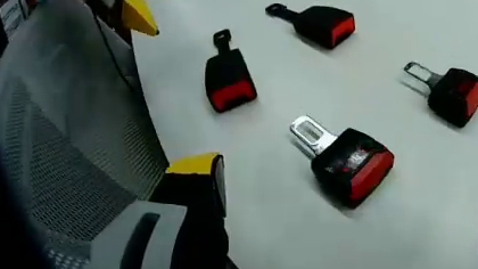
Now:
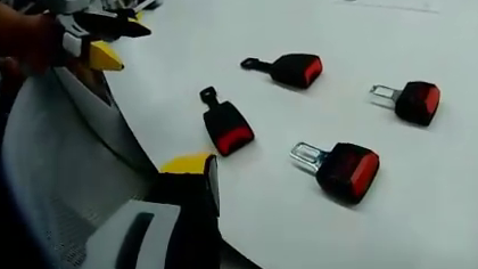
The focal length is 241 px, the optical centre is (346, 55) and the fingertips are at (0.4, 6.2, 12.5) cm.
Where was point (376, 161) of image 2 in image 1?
[389, 162]
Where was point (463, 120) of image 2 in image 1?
out of view
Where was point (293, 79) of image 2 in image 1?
[318, 35]
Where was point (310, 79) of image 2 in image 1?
[337, 39]
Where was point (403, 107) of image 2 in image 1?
[438, 98]
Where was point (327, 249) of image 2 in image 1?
[308, 251]
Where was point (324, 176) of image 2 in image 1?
[322, 167]
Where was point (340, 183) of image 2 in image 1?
[338, 182]
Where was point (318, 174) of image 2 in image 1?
[314, 162]
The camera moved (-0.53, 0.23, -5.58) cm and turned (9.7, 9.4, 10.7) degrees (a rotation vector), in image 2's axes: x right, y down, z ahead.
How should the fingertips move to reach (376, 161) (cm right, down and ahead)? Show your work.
In image 1: (389, 162)
Lens distortion: large, but it mostly cancels out here
Without the rotation = (389, 162) rotated by (-9.7, -9.4, -10.7) degrees = (376, 205)
Disparity in y = 205 − 161 = 44 px
Pixels from centre = 205 − 55 = 150 px
Depth = (focal length × move down − pixels from centre × move ahead) / disparity = (241 × 0.23 − 150 × (-5.58)) / 44 = (55.43 − (-837)) / 44 = 892.43 / 44 = 20.3 cm
Right of the camera ≈ 2.7 cm
Down from the camera ≈ 9.6 cm
From the fingertips = (right, down, depth) − fingertips = (2.7, 9.6, 20.3) − (0.4, 6.2, 12.5) = (2.3, 3.4, 7.8) cm
Between the fingers? no
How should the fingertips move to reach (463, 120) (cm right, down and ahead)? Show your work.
In image 1: out of view, so can't triangulate
Depth ≈ 26.6 cm
Right of the camera ≈ 14.6 cm
Down from the camera ≈ 8.0 cm
From the fingertips = (right, down, depth) − fingertips = (14.6, 8.0, 26.6) − (0.4, 6.2, 12.5) = (14.2, 1.8, 14.1) cm
Between the fingers? no
